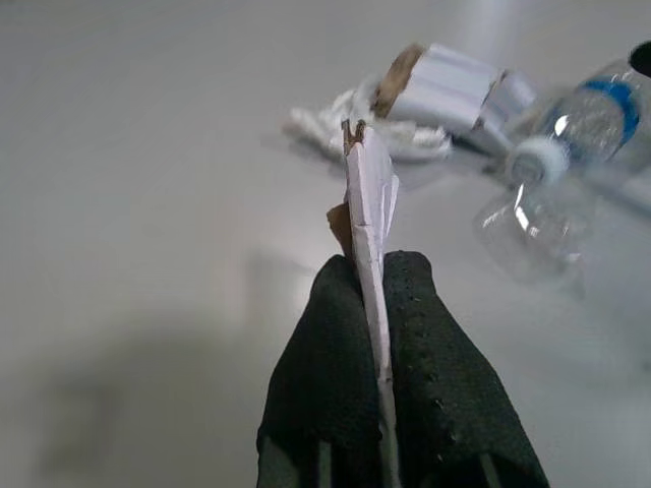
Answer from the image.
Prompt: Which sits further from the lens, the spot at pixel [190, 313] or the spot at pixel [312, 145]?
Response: the spot at pixel [312, 145]

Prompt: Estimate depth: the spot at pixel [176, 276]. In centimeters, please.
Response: 19.7 centimeters

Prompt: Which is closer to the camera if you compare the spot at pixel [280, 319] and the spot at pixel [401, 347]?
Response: the spot at pixel [401, 347]

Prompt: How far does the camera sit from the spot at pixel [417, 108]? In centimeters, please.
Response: 26.0 centimeters

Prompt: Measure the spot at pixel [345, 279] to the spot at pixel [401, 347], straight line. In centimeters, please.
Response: 1.9 centimeters

